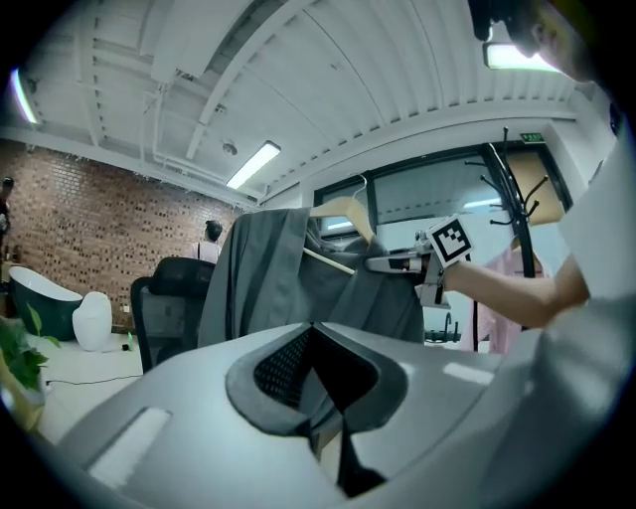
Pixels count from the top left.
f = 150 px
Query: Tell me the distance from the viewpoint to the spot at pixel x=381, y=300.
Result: approx. 10.6 in
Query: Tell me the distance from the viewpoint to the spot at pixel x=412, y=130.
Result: approx. 49.3 in
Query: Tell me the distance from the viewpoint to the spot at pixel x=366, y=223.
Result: approx. 11.9 in
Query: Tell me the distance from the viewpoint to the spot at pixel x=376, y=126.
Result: approx. 58.1 in
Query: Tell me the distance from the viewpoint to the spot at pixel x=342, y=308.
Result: approx. 10.4 in
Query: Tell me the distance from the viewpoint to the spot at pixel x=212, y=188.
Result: approx. 93.3 in
